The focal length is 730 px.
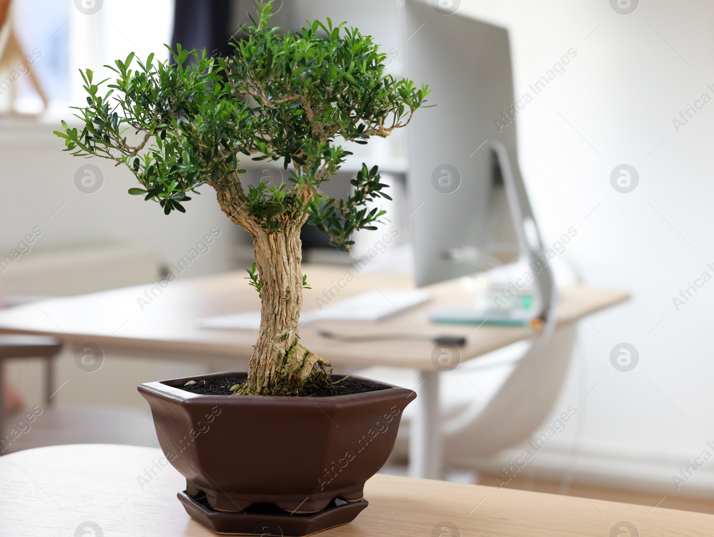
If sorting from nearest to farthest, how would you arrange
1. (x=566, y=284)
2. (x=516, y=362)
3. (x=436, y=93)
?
(x=436, y=93)
(x=516, y=362)
(x=566, y=284)

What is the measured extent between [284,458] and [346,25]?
11.3 feet

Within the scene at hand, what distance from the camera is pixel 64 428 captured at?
1741 millimetres

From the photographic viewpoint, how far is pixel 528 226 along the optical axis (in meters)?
1.99

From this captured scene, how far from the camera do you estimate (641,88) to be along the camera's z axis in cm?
309

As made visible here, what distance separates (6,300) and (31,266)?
493 mm

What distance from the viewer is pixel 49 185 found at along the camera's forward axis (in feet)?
9.48

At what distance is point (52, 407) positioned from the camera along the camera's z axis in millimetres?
1929

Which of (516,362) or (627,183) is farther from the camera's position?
(627,183)

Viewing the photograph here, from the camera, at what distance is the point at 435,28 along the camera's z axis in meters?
1.49

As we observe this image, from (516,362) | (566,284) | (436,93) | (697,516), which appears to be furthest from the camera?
(566,284)

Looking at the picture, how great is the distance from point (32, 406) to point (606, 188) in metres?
2.38

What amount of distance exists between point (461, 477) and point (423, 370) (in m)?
1.75

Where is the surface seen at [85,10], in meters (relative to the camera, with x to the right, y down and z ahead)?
(-1.19, -1.13, 3.19)

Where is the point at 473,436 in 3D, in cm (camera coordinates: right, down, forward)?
(43, 62, 271)

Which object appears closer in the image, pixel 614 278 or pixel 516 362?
pixel 516 362

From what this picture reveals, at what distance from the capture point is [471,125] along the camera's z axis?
1615 mm

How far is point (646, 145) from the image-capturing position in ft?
10.1

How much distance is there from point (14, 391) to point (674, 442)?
8.41ft

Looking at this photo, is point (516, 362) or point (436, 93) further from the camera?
point (516, 362)

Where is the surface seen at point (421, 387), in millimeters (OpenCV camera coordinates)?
(155, 287, 1769)

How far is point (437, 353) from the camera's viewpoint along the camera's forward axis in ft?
5.11

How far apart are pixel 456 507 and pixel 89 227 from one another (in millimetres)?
2732
